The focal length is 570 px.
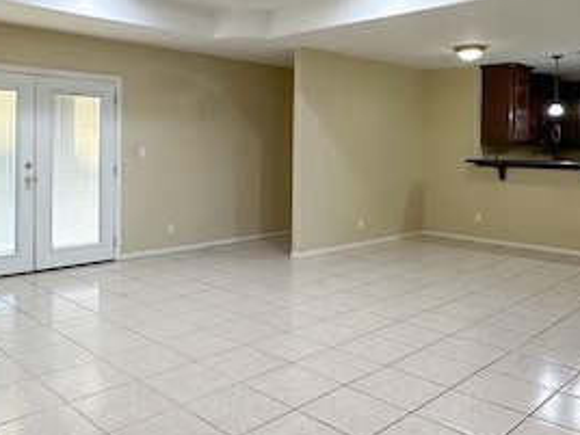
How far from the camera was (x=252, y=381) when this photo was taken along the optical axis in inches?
128

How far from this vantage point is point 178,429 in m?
2.70

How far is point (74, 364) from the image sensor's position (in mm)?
3408

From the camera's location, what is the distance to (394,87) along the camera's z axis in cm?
778

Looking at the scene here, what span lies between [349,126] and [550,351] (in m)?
3.90

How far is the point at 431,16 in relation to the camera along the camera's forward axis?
4.78m

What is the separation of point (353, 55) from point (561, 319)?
151 inches

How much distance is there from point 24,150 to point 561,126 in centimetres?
846

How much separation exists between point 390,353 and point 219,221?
13.0 feet

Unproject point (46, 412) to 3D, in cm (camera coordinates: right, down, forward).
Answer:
(-121, 93, 282)

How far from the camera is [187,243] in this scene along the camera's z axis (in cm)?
697

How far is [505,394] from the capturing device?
322 cm

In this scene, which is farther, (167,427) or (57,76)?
(57,76)

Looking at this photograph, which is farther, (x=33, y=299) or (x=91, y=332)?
(x=33, y=299)

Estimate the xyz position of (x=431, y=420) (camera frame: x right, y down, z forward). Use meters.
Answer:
(0.66, 0.94, 2.89)

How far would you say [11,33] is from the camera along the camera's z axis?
5028 millimetres

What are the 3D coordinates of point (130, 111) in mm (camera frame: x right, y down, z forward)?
(-1794, -1212, 6098)

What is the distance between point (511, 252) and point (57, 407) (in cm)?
598

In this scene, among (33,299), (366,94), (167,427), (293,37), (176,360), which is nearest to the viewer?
(167,427)

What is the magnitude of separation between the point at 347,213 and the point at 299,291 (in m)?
2.23

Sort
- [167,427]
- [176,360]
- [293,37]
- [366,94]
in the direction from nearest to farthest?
[167,427]
[176,360]
[293,37]
[366,94]

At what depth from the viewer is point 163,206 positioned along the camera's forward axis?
6.62 meters

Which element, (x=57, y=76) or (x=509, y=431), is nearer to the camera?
(x=509, y=431)
